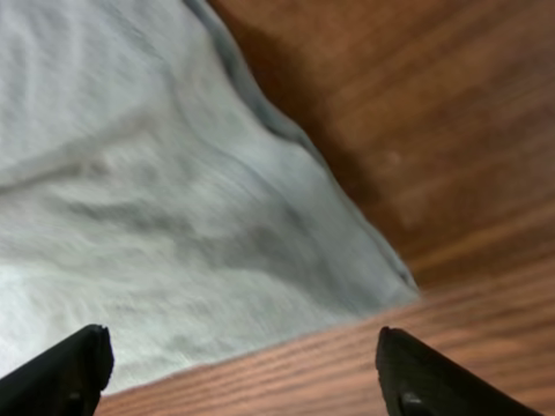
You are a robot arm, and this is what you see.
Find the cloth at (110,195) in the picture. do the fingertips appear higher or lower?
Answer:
Lower
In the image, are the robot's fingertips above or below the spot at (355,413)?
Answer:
Above
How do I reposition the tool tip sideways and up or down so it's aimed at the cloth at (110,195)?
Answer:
Left 4.4 centimetres / up 2.3 centimetres
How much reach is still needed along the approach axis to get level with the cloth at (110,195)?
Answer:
4.2 centimetres
